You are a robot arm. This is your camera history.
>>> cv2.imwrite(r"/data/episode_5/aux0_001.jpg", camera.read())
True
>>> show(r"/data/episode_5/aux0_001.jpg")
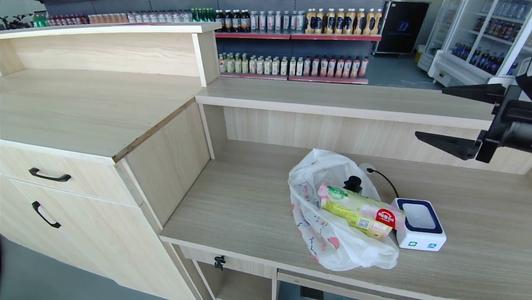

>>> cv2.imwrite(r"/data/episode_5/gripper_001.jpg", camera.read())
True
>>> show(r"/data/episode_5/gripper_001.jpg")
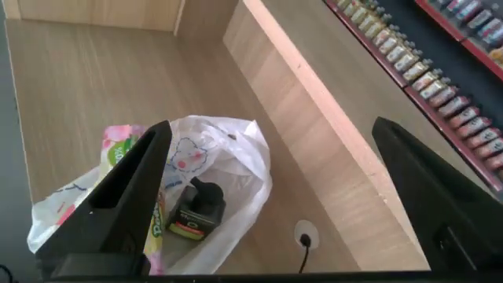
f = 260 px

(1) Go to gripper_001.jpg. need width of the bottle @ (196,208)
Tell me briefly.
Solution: Around 60 mm, I'd say.
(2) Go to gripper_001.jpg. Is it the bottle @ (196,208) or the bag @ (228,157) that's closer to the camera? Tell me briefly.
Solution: The bottle is closer.
